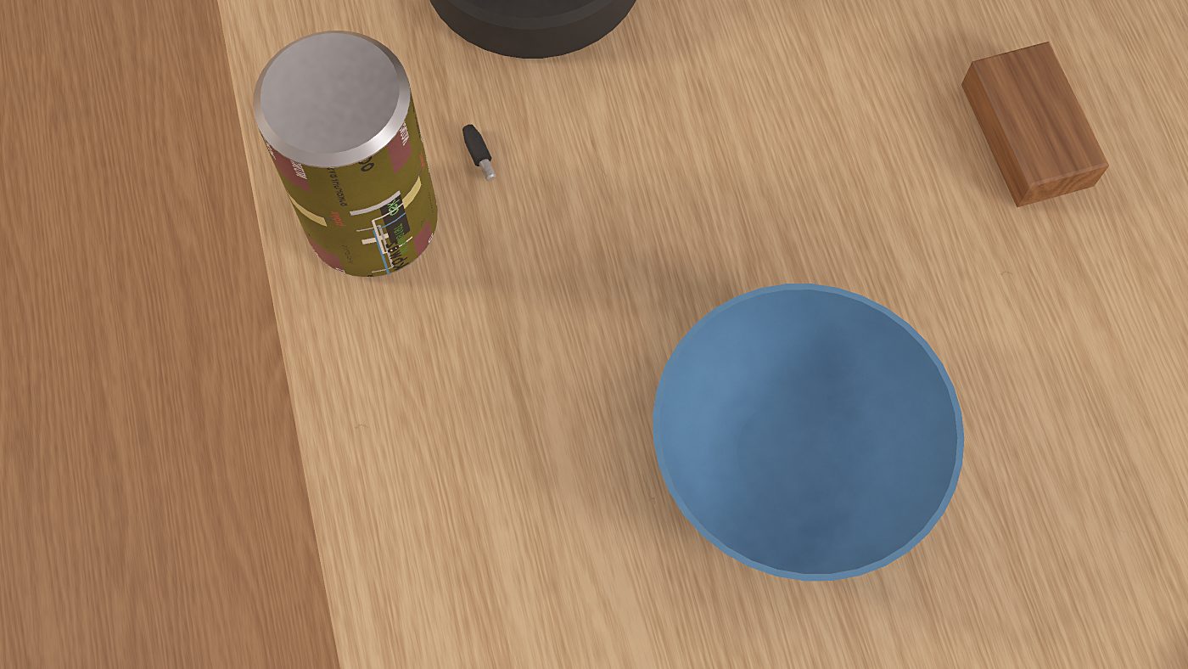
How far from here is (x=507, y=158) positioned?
707mm

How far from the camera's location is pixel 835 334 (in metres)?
0.65

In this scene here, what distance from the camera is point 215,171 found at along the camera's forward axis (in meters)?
1.74

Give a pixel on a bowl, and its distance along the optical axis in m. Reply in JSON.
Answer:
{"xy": [808, 432], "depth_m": 0.651}

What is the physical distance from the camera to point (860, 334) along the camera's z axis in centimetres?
64.3

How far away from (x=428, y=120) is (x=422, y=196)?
85 millimetres

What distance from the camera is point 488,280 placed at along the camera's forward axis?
2.240 ft

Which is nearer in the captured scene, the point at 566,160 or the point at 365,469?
the point at 365,469

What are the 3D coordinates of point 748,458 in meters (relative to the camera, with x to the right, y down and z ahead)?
(0.072, 0.057, 0.646)

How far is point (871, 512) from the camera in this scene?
63.0 centimetres

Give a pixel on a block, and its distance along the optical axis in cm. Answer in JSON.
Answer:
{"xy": [1033, 124], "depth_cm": 68.7}

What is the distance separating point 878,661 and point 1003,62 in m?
0.30

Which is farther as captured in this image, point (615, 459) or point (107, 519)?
point (107, 519)

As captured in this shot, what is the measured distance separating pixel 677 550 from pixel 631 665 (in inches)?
2.19

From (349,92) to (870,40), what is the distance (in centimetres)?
29.6

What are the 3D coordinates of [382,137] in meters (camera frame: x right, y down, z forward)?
(-0.088, -0.082, 0.575)

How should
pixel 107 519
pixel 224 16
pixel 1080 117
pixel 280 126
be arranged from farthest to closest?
pixel 107 519
pixel 224 16
pixel 1080 117
pixel 280 126

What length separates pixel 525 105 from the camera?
0.72 meters

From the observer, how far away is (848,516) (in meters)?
0.63
